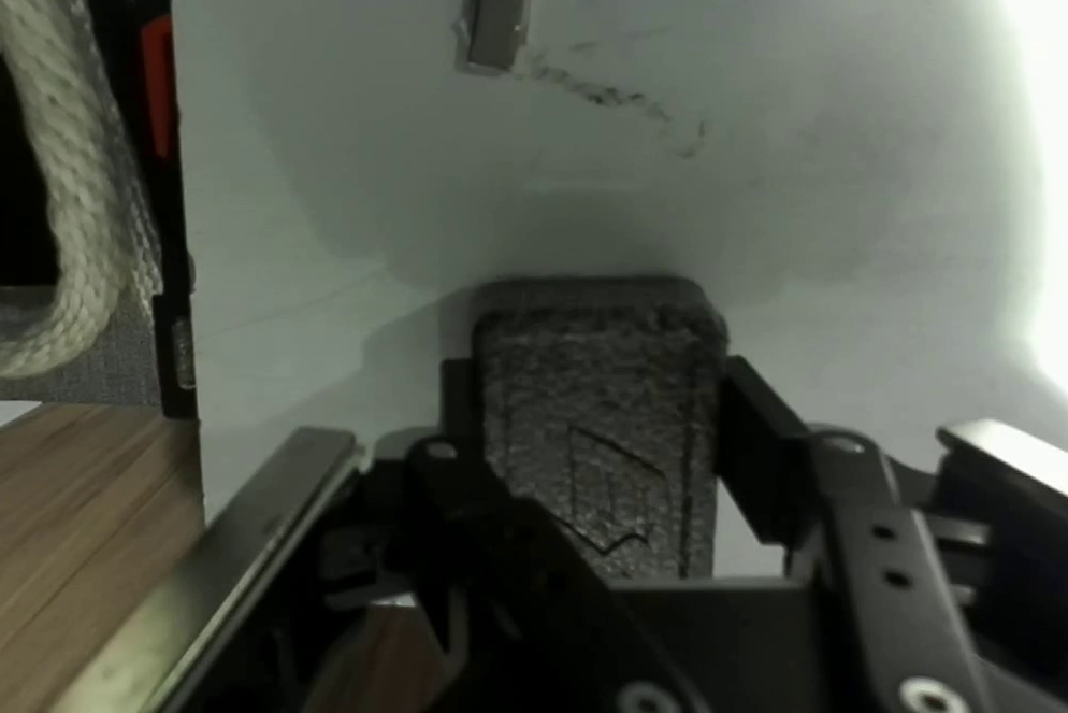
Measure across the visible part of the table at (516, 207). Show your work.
Real size: about 18.7 cm
Edges: (187, 225), (1042, 179)
Apparent size = sqrt((1042 - 187)^2 + (225 - 179)^2) = 856 px
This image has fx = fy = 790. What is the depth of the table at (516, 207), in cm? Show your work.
Distance = focal length * real size / apparent size = 790 * 18.7 / 856 = 17.3 cm
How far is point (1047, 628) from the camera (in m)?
0.11
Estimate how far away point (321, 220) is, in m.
0.18
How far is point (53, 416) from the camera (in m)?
1.15
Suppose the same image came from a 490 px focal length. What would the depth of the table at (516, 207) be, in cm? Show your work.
Distance = focal length * real size / apparent size = 490 * 18.7 / 856 = 10.7 cm
